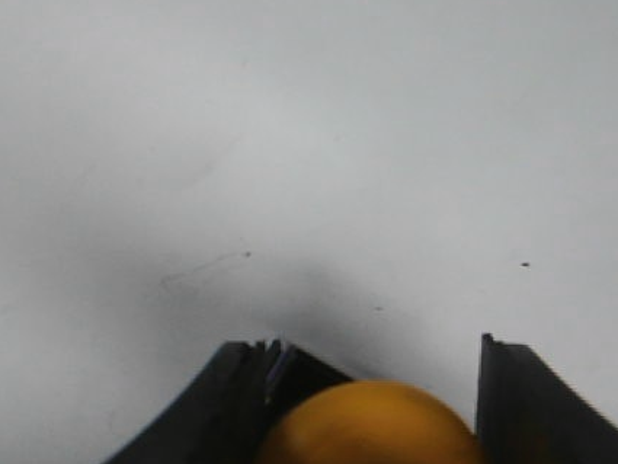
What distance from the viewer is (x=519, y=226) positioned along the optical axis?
0.207 meters

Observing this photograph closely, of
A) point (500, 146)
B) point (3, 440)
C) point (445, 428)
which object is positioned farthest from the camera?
point (500, 146)

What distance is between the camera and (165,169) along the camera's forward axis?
195 mm

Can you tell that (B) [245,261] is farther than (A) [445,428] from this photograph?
Yes

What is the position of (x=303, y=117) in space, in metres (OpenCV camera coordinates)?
(-0.002, -0.032, 0.201)

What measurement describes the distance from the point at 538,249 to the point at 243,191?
0.088 metres

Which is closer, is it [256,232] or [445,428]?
[445,428]

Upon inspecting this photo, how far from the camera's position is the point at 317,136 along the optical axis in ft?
0.660

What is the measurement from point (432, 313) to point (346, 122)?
0.060 metres

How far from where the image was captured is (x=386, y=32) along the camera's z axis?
0.205 metres

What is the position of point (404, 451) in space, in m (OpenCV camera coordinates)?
(0.014, 0.031, 0.101)

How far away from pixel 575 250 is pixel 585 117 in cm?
4.1

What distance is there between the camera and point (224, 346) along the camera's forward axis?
111 mm

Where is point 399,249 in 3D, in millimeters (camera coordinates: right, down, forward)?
(26, 5, 203)

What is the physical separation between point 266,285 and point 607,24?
0.130 meters

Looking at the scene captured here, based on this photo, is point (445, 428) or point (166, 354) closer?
point (445, 428)

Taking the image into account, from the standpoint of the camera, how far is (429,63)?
0.676 ft

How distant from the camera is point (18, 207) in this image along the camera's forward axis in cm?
19.0

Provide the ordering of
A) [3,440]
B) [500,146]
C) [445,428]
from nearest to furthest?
[445,428]
[3,440]
[500,146]

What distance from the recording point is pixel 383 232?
0.203 meters

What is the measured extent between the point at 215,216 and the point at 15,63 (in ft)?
0.207

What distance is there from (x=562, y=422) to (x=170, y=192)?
134 mm

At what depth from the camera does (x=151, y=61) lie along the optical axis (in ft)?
0.644
